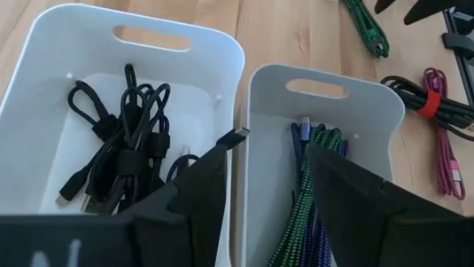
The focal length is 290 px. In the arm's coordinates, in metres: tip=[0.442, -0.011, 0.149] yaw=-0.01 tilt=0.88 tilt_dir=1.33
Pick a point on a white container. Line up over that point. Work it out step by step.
White container: pixel (364, 113)
Where the gripper would land: (208, 216)
Gap right in the picture: about 0.129 m
Gap up in the picture: about 0.086 m
Picture right, in the arm's axes = (cos(yaw), sin(yaw)) = (cos(-0.01), sin(-0.01)) = (1.000, -0.010)
Picture up, in the arm's axes = (-sin(yaw), cos(yaw)) = (0.010, 1.000)
Move = gap right * picture right + gap up * picture up = 0.129 * (1.000, -0.010) + 0.086 * (0.010, 1.000) = (0.130, 0.085) m
Goal = tip + move = (0.442, -0.011) + (0.130, 0.085) = (0.572, 0.074) m
Distance to move = sqrt(0.130^2 + 0.085^2) = 0.155 m
Lined up before moving (within 0.02 m)? 0.155 >= 0.02, so no
